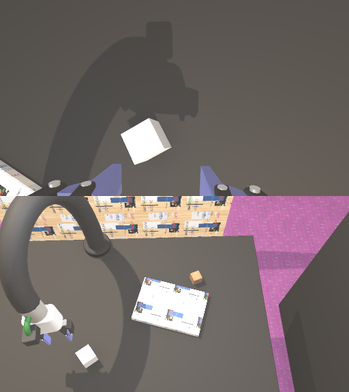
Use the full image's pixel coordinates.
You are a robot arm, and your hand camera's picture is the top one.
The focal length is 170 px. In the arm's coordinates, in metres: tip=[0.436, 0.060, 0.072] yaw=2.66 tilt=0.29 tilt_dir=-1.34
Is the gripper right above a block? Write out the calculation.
Block: at (145, 141)
Going straight down, the gripper lands at: (185, 159)
Error right in the picture ~ -0.043 m
Error up in the picture ~ 0.025 m
Picture right, in the arm's axes = (cos(yaw), sin(yaw)) = (cos(2.66), sin(2.66)) = (-0.886, 0.463)
Picture up, in the arm's axes = (-sin(yaw), cos(yaw)) = (-0.463, -0.886)
Move = error right * picture right + error up * picture up = -0.043 * (-0.886, 0.463) + 0.025 * (-0.463, -0.886) = (0.027, -0.042) m
New position = tip + move = (0.436, 0.060) + (0.027, -0.042) = (0.463, 0.018) m
Distance to move = sqrt(0.027**2 + (-0.042)**2) = 0.050 m
Lined up (within 0.02 m)? 0.050 >= 0.02, so no
